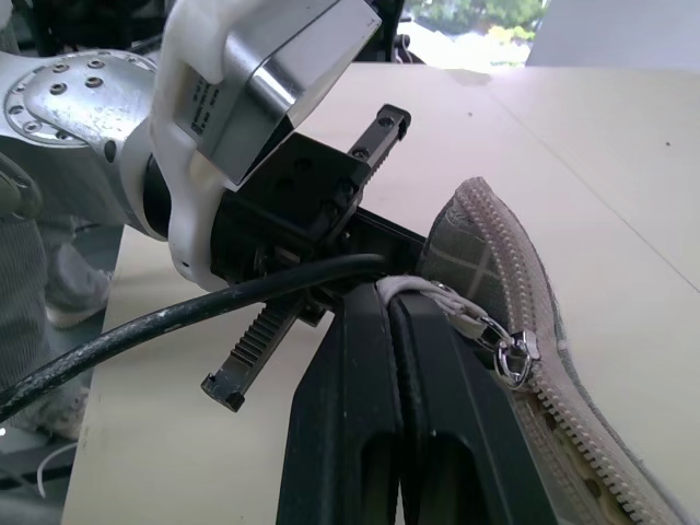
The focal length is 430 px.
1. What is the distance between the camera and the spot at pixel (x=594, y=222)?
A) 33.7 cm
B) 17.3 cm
A
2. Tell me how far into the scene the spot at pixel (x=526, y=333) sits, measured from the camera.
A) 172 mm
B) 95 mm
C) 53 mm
B
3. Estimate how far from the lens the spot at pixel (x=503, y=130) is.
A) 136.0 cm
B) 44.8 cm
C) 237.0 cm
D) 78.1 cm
B
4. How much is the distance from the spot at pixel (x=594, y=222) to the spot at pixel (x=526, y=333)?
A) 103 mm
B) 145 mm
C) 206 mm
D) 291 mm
D
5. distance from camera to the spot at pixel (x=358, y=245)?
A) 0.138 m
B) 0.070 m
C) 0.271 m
A
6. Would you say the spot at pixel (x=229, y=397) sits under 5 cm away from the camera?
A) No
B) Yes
A
